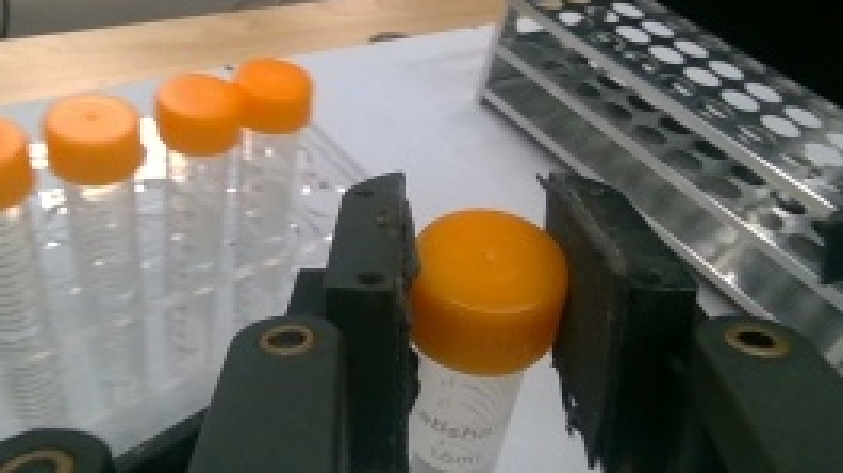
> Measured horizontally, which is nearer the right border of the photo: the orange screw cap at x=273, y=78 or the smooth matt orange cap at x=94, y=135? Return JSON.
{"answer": "the orange screw cap"}
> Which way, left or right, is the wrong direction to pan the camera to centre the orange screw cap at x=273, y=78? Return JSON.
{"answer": "right"}
